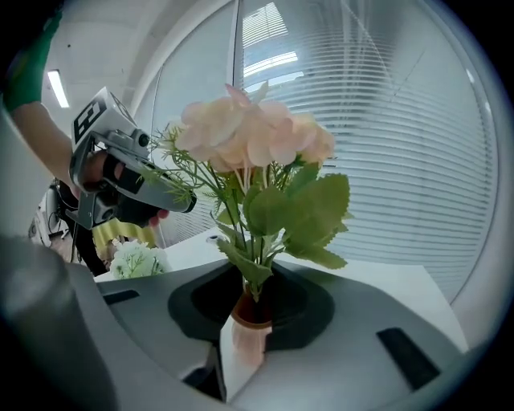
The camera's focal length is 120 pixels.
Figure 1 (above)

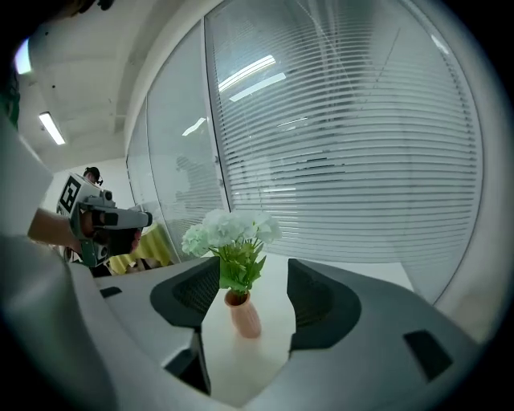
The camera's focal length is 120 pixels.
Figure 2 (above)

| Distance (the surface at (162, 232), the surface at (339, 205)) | 1907mm |
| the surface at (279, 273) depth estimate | 378mm |
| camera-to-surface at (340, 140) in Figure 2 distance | 292mm |
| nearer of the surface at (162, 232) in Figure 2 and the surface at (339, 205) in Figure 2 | the surface at (339, 205) in Figure 2 |
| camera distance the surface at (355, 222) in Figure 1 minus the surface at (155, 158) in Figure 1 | -629mm |
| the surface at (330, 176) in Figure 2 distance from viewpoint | 334mm |
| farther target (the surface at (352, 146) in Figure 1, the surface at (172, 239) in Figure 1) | the surface at (172, 239) in Figure 1 |
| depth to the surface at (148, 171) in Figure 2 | 1174mm |
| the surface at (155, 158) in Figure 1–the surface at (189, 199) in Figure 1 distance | 1248mm |
